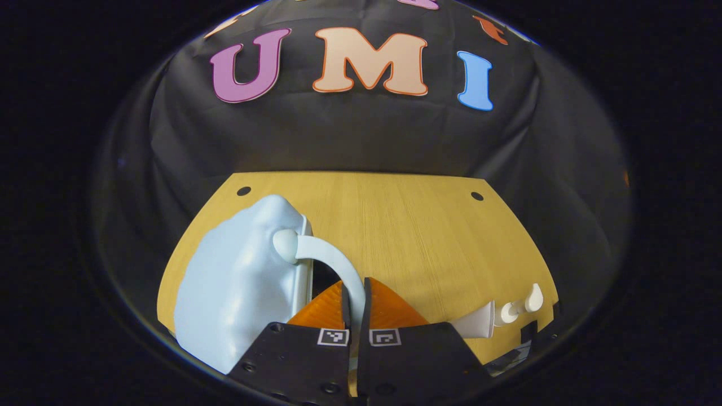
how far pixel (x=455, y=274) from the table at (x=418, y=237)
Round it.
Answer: Roughly 14 cm.
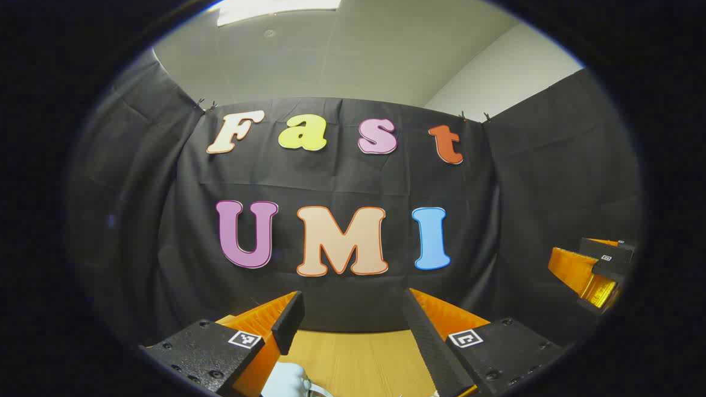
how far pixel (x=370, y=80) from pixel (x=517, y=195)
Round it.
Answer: Roughly 216 cm.
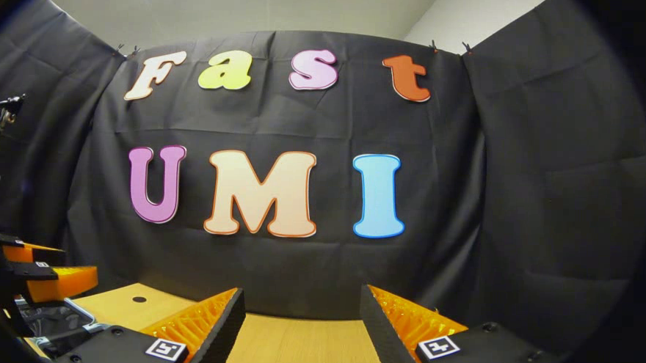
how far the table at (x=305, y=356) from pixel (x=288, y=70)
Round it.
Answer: Roughly 113 cm.
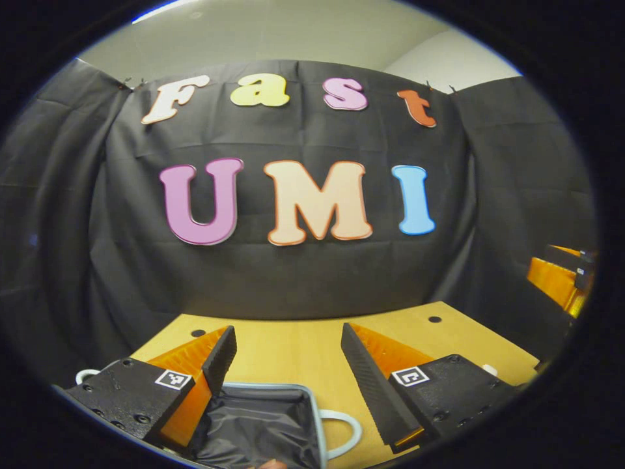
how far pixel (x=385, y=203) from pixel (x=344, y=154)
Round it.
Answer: Roughly 24 cm.
